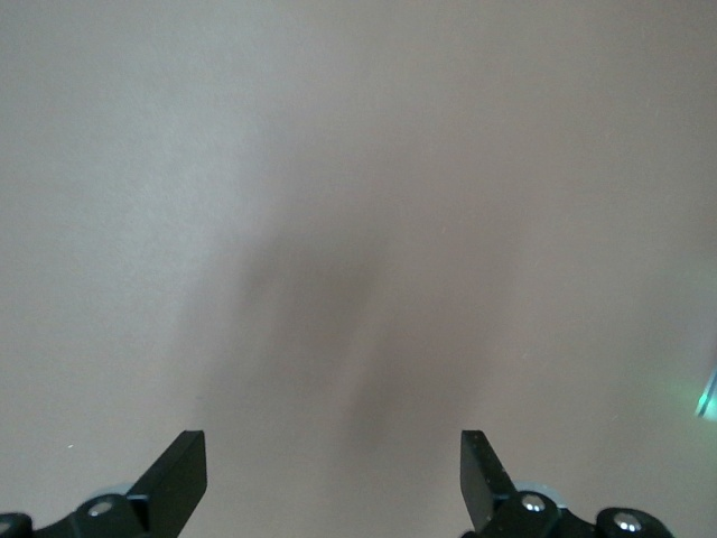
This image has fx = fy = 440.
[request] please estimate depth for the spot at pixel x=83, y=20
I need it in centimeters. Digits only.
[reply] 30.0
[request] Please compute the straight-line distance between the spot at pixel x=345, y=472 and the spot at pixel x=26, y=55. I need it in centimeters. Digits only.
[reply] 40.7
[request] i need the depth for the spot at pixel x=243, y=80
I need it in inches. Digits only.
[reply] 13.1
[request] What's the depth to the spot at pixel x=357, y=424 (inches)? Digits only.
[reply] 15.6
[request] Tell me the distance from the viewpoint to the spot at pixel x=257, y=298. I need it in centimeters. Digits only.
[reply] 35.7
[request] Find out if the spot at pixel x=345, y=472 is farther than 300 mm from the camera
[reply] Yes
